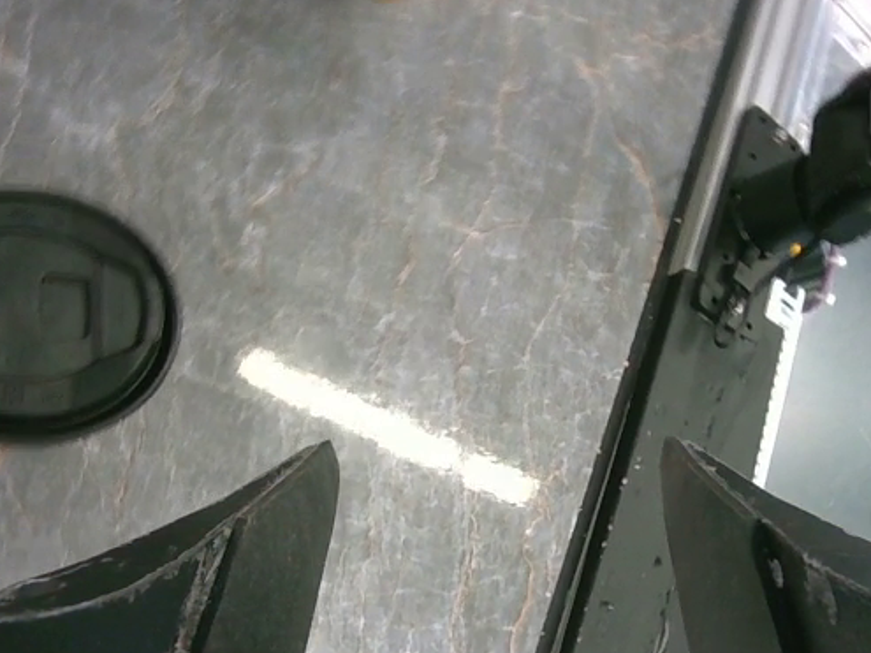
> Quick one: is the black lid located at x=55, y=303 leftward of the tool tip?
yes
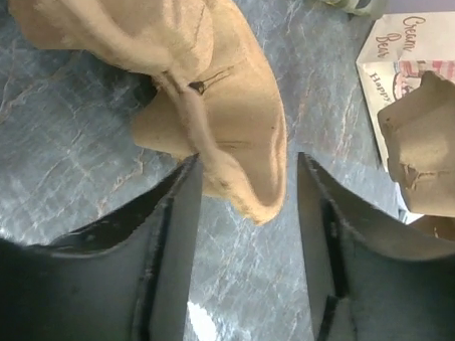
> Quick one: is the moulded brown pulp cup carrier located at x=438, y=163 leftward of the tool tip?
no
